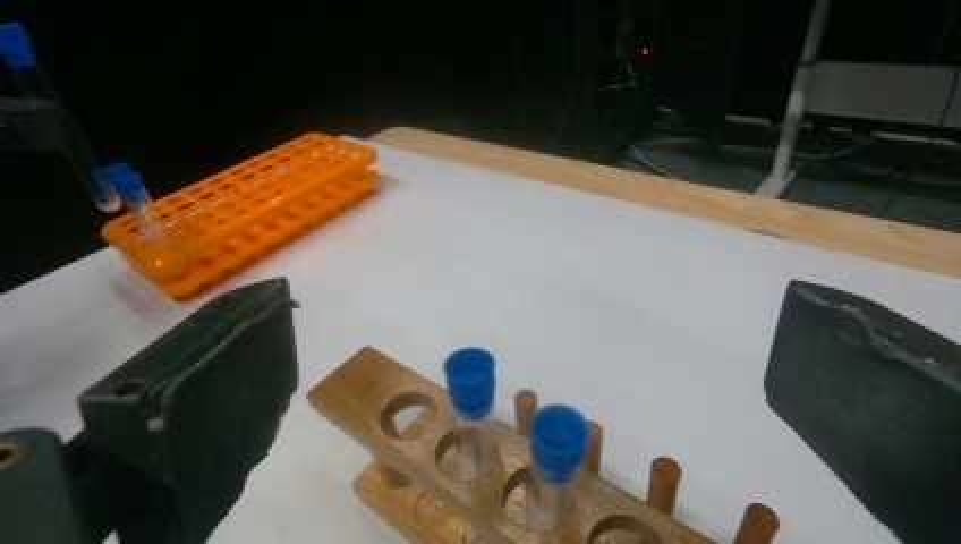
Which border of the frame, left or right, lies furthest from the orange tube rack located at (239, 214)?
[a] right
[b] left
[a]
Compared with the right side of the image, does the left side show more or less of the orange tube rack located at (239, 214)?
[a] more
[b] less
[a]
